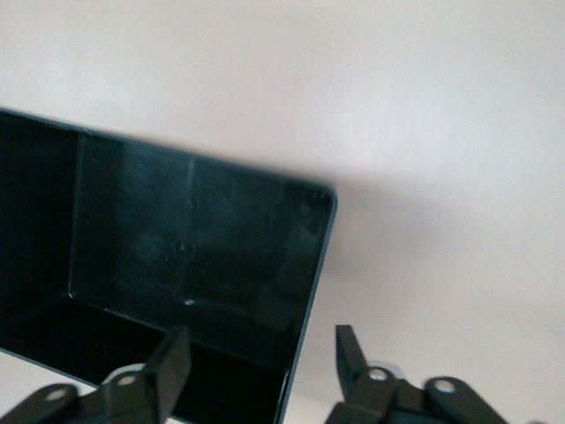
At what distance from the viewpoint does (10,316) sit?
377 mm

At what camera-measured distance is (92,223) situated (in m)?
0.418

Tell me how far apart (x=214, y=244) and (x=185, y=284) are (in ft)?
0.209

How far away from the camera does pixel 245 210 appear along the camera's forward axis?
1.198ft

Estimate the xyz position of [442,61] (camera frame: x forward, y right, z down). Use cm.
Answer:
(29.8, 13.9, -13.4)

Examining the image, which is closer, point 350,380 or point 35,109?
point 350,380

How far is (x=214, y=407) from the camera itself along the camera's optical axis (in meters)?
0.321

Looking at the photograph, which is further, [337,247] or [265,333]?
[265,333]

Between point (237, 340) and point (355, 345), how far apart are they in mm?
287

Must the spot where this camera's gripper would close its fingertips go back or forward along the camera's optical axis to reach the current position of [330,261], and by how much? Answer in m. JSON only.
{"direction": "forward", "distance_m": 0.190}

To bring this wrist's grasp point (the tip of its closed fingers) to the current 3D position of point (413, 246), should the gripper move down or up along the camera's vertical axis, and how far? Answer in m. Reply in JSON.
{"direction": "up", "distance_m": 0.028}

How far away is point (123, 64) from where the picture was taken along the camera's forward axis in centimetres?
36.9

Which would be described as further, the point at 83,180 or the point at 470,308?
the point at 83,180

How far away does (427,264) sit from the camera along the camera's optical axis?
331 millimetres

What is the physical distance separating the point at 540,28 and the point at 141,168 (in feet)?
1.314

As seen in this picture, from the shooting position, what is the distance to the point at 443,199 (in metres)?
0.317

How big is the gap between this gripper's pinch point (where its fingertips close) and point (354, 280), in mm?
205

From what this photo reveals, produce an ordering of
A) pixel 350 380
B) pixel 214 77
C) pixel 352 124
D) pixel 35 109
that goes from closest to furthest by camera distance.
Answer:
pixel 350 380
pixel 352 124
pixel 214 77
pixel 35 109

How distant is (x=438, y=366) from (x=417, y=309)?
0.210ft

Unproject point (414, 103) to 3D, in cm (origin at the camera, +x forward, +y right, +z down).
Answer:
(30.9, 11.8, -10.0)

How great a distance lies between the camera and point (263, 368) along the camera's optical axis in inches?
15.23

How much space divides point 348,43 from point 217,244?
242mm

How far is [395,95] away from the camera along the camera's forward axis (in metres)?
0.312

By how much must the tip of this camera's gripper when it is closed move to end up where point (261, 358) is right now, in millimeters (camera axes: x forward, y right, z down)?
(225, -15, 106)

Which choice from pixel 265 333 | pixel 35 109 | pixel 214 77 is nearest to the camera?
pixel 214 77

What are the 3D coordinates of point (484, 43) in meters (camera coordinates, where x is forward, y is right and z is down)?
(0.289, 0.170, -0.145)

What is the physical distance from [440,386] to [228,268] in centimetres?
30.1
